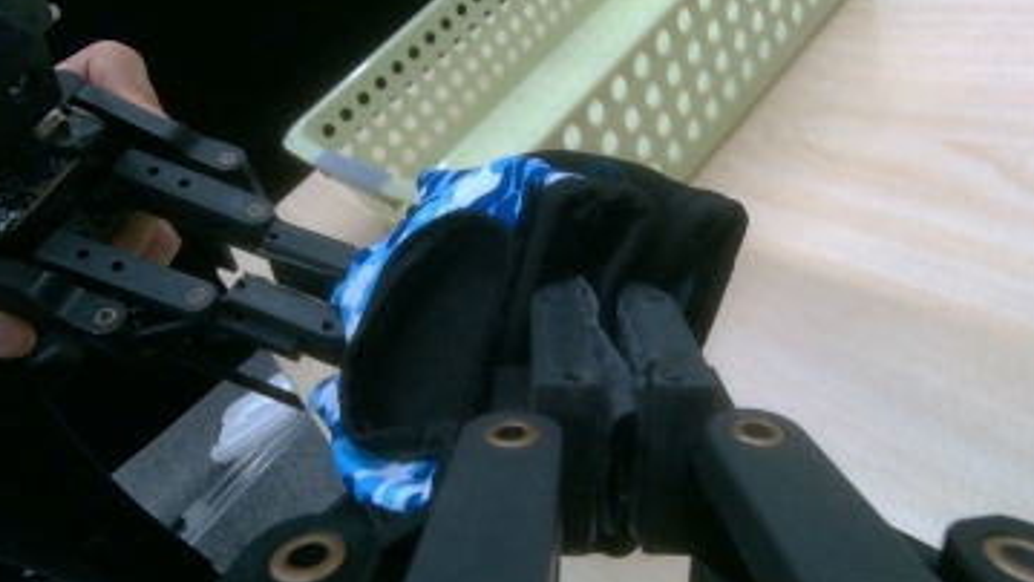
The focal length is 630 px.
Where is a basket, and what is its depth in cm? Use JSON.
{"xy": [591, 47], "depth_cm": 43.5}
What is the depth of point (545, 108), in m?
0.41
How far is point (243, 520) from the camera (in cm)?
134.3
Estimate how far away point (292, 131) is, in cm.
36.7
